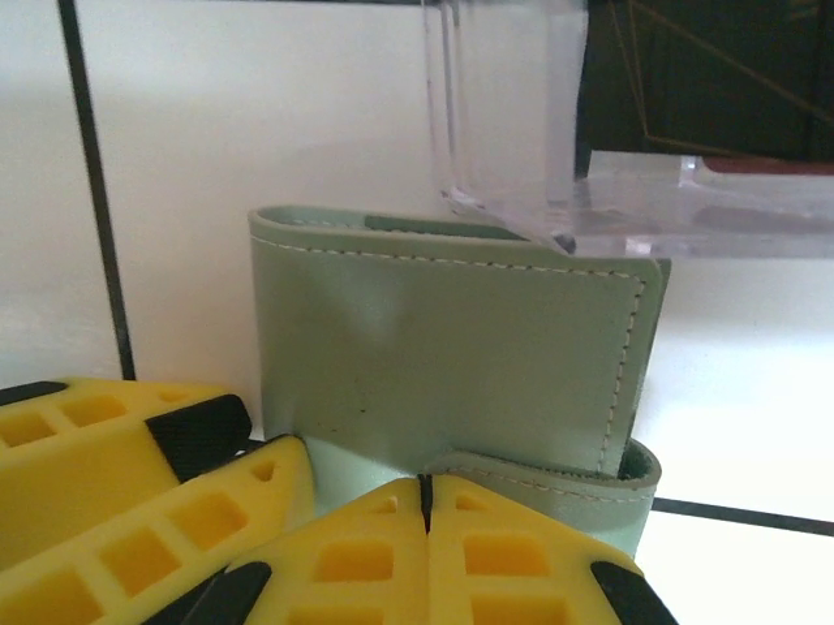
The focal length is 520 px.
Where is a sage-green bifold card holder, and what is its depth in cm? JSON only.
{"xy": [450, 345], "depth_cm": 8.9}
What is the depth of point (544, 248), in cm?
8.0
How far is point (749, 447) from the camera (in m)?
0.11
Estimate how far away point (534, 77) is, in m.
0.09
